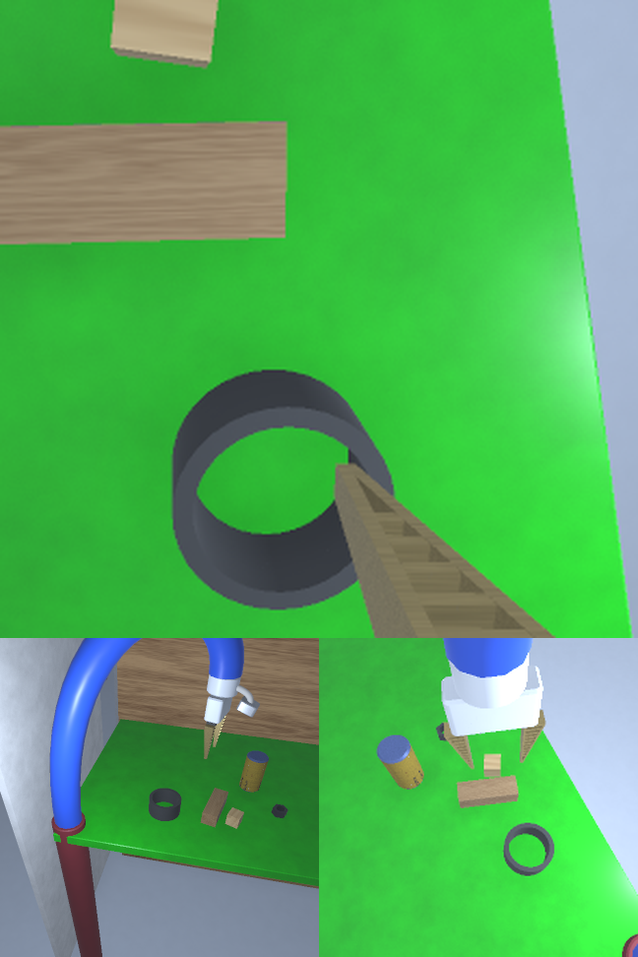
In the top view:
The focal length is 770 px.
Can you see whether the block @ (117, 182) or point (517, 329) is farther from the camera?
point (517, 329)
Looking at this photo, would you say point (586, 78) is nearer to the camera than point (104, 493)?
no
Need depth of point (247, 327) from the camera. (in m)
0.346
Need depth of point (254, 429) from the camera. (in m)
0.307
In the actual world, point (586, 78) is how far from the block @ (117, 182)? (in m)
1.168
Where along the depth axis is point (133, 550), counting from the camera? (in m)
0.363
